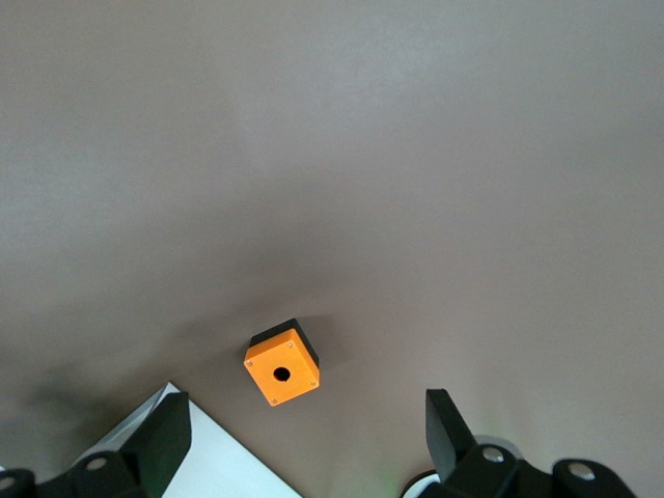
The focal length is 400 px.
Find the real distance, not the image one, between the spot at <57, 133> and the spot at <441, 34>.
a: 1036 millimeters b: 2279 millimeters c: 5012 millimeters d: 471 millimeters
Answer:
d: 471 millimeters
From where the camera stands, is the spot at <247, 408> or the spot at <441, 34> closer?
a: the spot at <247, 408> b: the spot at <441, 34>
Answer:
b: the spot at <441, 34>
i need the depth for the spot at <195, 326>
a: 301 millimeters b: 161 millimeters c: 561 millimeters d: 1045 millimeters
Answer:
c: 561 millimeters
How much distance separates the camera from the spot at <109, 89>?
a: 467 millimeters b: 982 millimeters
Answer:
a: 467 millimeters
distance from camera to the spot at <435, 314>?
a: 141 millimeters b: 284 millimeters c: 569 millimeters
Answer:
c: 569 millimeters
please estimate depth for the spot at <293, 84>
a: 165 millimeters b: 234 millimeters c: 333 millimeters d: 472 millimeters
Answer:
d: 472 millimeters
